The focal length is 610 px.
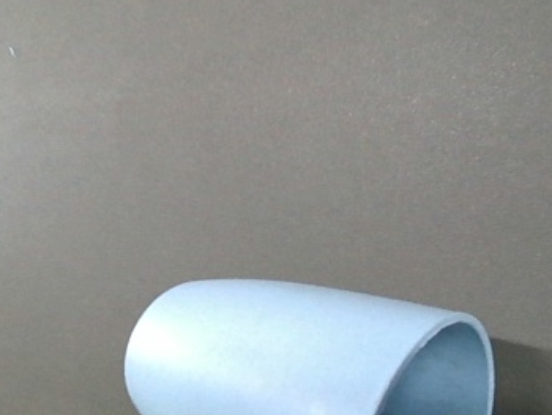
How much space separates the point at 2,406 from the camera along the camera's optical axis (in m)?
0.345

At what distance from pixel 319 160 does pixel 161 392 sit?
106 mm

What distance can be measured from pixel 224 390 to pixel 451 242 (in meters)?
0.093

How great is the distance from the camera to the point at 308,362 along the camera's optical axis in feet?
0.478

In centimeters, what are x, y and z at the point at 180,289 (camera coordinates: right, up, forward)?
(-3.2, -2.8, 20.8)

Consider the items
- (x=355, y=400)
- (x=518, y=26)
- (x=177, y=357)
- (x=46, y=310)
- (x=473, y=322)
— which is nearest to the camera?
(x=355, y=400)

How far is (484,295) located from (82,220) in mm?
210

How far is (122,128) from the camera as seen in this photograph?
1.011 feet

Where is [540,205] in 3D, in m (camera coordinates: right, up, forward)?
(0.083, 0.000, 0.187)

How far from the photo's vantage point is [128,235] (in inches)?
11.73

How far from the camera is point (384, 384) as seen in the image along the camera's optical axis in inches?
5.13

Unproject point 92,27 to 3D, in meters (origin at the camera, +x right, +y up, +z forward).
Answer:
(-0.096, 0.094, 0.331)

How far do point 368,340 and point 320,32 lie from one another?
0.143 meters

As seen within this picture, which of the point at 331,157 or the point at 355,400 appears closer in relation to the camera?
the point at 355,400

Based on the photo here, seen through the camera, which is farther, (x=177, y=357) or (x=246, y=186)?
(x=246, y=186)

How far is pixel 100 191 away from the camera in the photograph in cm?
31.4

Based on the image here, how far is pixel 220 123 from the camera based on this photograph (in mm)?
271

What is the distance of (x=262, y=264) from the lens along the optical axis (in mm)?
249

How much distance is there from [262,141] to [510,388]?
13.5cm

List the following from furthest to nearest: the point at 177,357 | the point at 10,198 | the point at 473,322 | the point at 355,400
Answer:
the point at 10,198 → the point at 177,357 → the point at 473,322 → the point at 355,400

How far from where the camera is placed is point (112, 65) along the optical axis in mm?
318

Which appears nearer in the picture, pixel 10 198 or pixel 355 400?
pixel 355 400

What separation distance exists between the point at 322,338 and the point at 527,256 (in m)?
0.079
